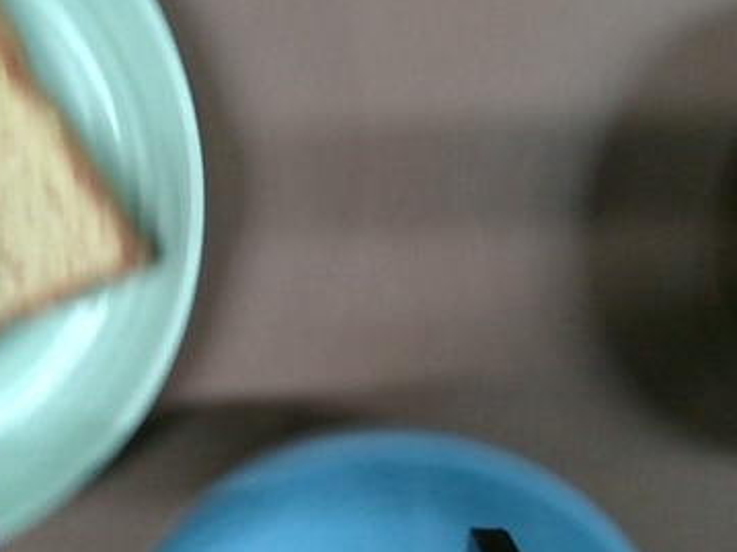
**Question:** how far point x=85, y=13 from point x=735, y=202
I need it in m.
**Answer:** 0.187

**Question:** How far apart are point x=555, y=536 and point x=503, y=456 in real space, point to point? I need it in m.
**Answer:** 0.043

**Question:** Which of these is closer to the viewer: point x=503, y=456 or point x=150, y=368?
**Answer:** point x=150, y=368

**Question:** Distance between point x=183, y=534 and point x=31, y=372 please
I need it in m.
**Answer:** 0.064

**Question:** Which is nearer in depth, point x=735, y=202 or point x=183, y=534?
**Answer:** point x=183, y=534

